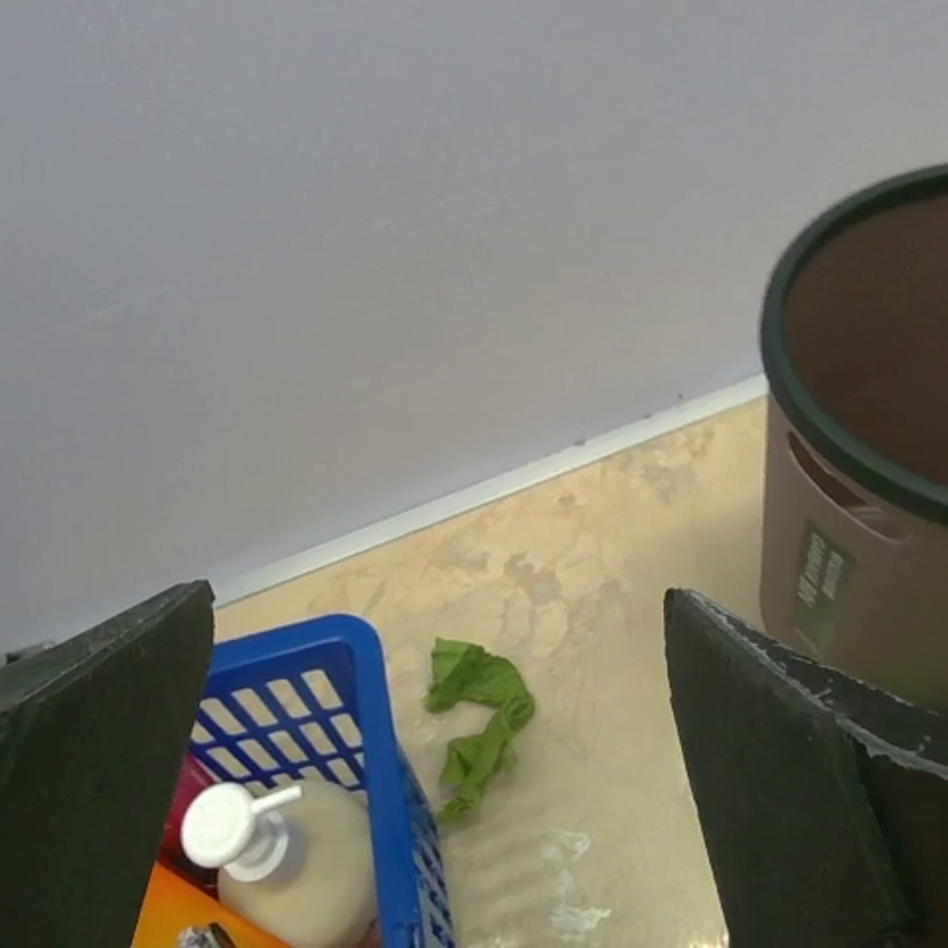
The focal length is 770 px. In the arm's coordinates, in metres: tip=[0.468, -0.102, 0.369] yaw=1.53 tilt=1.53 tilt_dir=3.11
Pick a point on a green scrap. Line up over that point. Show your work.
Green scrap: at (478, 676)
Spot straight below the gripper: (603, 926)
Error right in the picture ≈ -0.063 m
Error up in the picture ≈ 0.144 m
Picture right, in the arm's axes = (cos(yaw), sin(yaw)) = (cos(1.53), sin(1.53)) = (0.041, 0.999)
Picture up, in the arm's axes = (-sin(yaw), cos(yaw)) = (-0.999, 0.041)
Move = error right × picture right + error up × picture up = -0.063 × (0.041, 0.999) + 0.144 × (-0.999, 0.041) = (-0.146, -0.057) m
Goal = tip + move = (0.468, -0.102) + (-0.146, -0.057) = (0.322, -0.159) m
Distance to move = √((-0.146)² + (-0.057)²) = 0.157 m
Lined up to begin with (within 0.02 m)? 0.157 ≥ 0.02, so no
